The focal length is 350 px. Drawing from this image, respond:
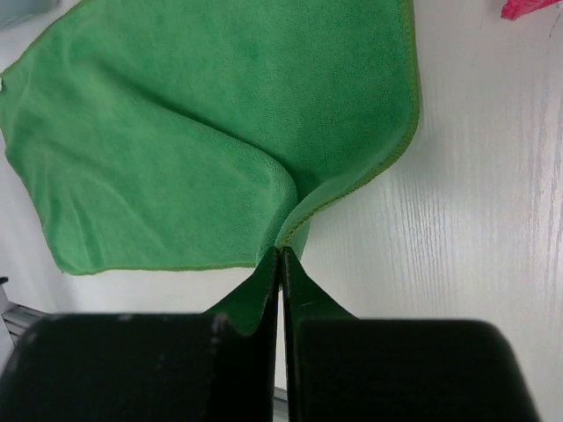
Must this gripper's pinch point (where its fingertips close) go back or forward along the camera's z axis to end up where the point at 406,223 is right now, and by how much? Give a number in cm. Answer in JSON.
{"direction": "forward", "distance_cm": 9.0}

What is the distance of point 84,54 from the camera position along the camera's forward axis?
35.2 cm

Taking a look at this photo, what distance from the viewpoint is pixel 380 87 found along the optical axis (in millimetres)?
218

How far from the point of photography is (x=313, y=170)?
0.858 feet

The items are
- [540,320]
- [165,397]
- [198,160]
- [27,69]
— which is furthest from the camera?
[27,69]

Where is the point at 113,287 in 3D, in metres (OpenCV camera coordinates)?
(-0.229, 0.108, 0.469)

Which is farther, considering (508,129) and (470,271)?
(470,271)

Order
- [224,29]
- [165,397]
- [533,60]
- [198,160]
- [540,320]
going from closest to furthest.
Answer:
[165,397], [533,60], [540,320], [224,29], [198,160]

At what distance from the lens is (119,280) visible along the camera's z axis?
45.6 cm

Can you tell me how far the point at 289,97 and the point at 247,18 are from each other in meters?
0.065

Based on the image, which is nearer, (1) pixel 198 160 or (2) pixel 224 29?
(2) pixel 224 29

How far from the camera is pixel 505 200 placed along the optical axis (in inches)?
8.06

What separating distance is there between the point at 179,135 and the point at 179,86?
4.2 centimetres

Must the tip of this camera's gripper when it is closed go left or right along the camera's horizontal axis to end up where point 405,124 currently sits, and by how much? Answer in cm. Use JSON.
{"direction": "right", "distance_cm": 8.0}

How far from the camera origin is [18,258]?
601 mm

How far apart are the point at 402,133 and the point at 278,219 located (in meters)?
0.117

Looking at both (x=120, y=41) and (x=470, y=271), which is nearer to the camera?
(x=470, y=271)

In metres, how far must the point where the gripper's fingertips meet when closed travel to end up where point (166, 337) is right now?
0.116

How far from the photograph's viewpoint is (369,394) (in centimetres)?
3.1

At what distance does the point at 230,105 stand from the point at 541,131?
209 millimetres

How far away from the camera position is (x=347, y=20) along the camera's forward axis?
21.7 cm

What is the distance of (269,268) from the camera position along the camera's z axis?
0.379 feet

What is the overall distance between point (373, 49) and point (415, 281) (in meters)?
0.161

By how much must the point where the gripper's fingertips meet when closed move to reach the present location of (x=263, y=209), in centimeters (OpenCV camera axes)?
(-1.4, -1.6, 14.4)

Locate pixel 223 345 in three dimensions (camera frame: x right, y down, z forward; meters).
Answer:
(-0.006, 0.014, 0.036)

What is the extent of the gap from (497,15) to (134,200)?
353mm

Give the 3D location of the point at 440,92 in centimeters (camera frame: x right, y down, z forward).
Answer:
(9.5, -6.9, 20.5)
